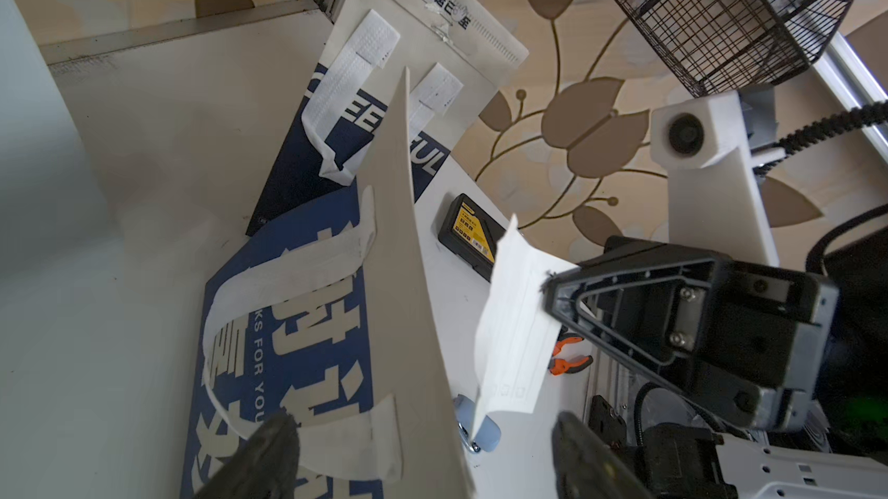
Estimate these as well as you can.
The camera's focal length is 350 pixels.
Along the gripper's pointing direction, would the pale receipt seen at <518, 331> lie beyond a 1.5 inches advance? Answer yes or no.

Yes.

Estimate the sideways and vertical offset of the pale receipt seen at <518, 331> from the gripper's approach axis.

Right by 4.7 centimeters, down by 3.5 centimeters.

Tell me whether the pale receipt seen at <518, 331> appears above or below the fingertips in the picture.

Above.

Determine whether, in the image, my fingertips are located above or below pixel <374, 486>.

Above.

